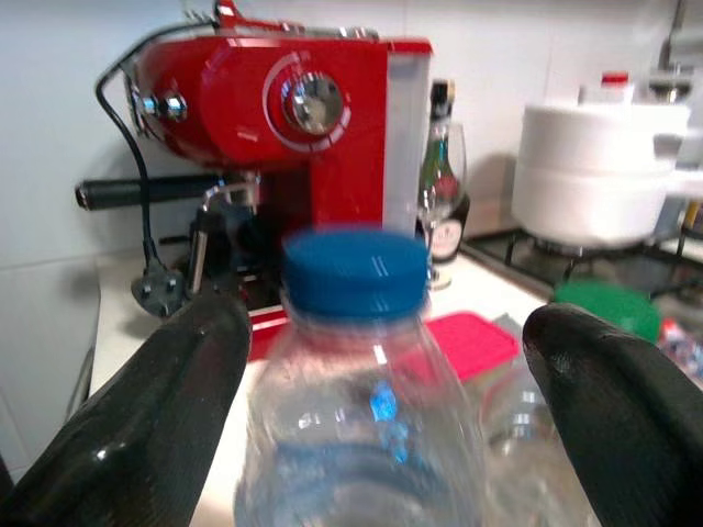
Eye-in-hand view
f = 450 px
How much distance separates the camera from the spot at pixel (356, 62)?
a. 36.5 centimetres
b. 21.7 centimetres
Answer: a
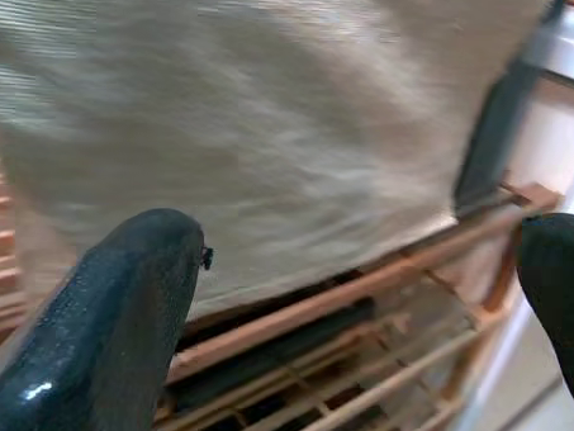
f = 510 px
How much distance separates the camera from the spot at pixel (20, 94)?
a. 41.7 centimetres
b. 9.9 centimetres
c. 4.8 centimetres
d. 20.3 centimetres
Answer: d
